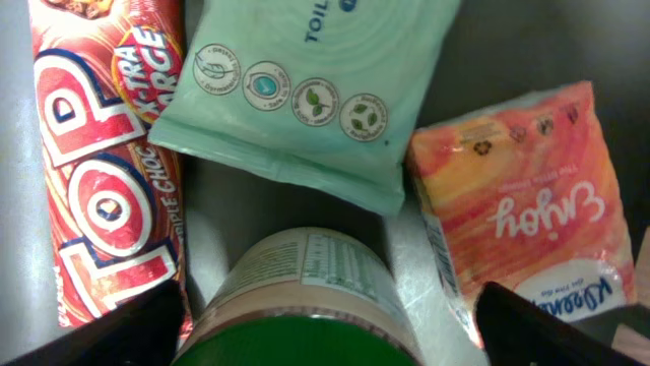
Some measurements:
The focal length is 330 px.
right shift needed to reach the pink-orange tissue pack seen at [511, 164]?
yes
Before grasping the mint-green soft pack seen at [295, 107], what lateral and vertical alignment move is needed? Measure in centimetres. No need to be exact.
left 1 centimetre, up 5 centimetres
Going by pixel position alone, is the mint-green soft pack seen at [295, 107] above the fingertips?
yes
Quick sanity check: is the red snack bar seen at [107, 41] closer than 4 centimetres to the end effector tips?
no
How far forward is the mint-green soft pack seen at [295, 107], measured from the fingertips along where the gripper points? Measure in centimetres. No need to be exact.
3 centimetres
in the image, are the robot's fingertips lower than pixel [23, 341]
no
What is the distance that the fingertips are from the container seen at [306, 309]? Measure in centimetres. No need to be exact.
3 centimetres
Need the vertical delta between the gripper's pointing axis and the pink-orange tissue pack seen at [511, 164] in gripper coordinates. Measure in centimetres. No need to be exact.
up 4 centimetres
